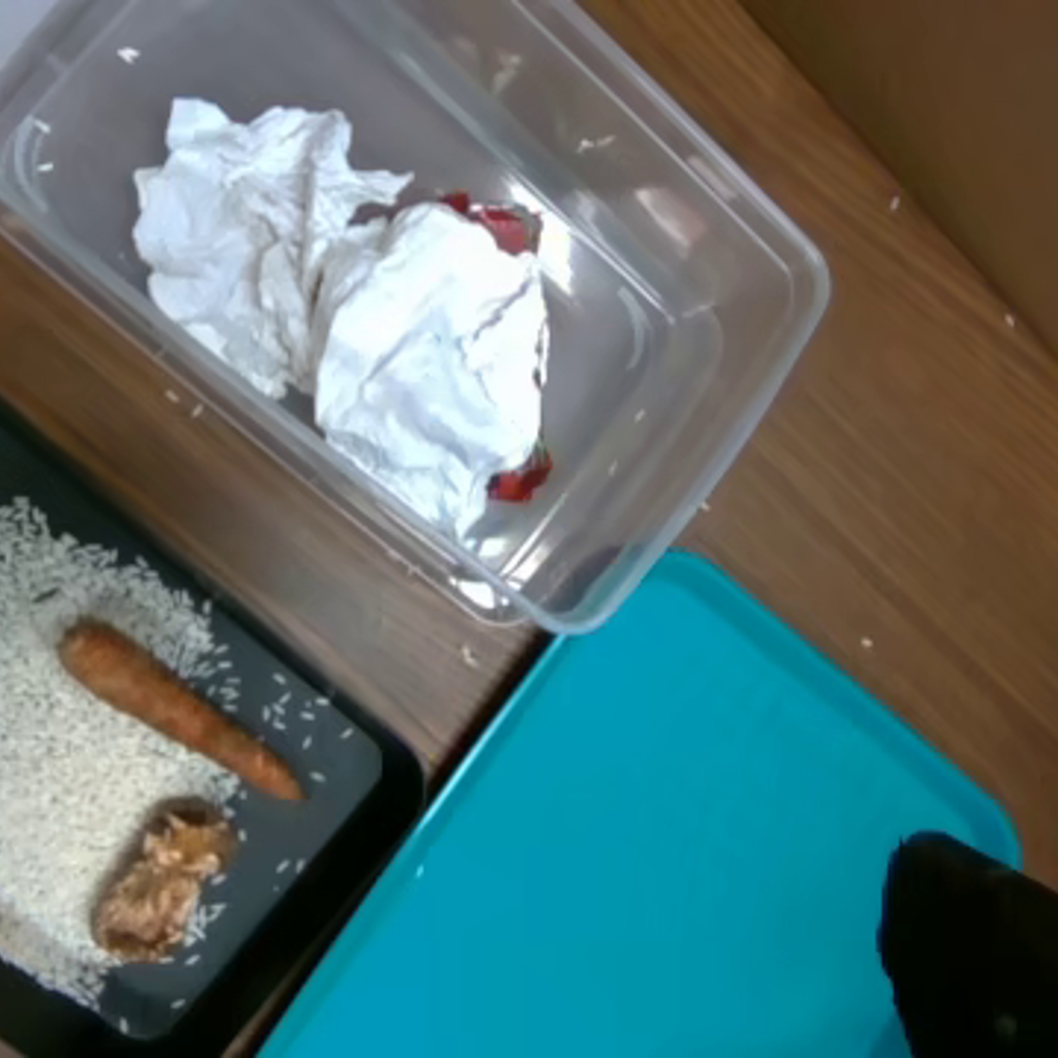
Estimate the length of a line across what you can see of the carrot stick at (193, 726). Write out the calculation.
Physical size ≈ 11.7 cm
Opposite edges: (67, 632), (288, 797)
Apparent size = √((288 − 67)² + (797 − 632)²) = 276 px
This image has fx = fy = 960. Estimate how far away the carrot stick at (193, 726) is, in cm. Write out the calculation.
Depth = focal length × physical size / apparent size = 960 × 11.7 / 276 = 40.7 cm
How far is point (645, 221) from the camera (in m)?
0.427
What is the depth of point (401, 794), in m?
0.436
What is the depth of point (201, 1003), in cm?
41.5
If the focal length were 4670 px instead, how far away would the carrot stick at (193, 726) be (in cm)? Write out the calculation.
Depth = focal length × physical size / apparent size = 4670 × 11.7 / 276 = 198.0 cm
